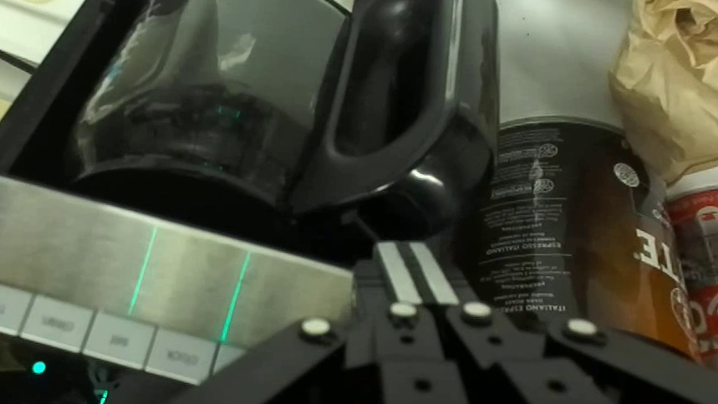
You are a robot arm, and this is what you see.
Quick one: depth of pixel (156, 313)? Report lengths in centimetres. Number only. 16.0
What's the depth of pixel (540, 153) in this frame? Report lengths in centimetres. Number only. 39.1
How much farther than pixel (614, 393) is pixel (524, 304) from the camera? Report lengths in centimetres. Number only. 21.5
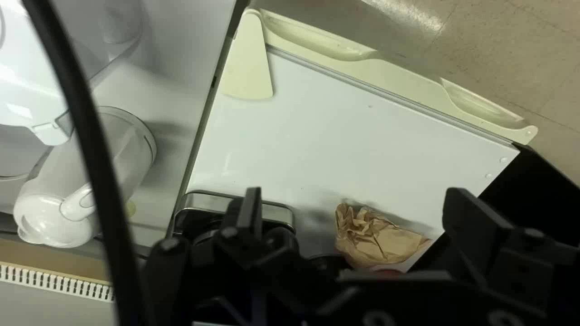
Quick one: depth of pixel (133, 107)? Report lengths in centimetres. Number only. 65.8
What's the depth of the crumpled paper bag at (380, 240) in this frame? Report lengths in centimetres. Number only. 55.1
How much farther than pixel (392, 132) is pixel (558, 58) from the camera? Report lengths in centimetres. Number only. 66.1
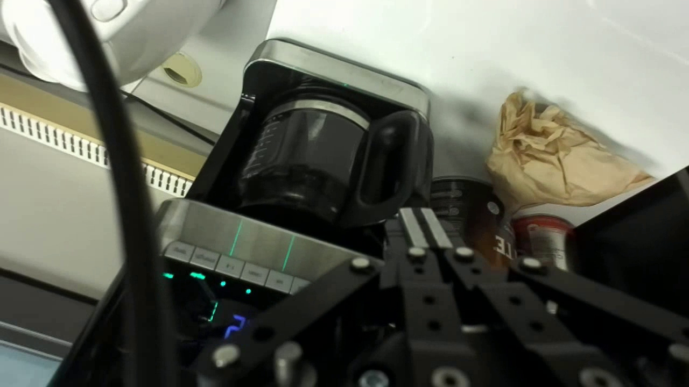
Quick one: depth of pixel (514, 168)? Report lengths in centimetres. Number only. 41.2
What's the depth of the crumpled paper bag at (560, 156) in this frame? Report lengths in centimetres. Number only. 39.6
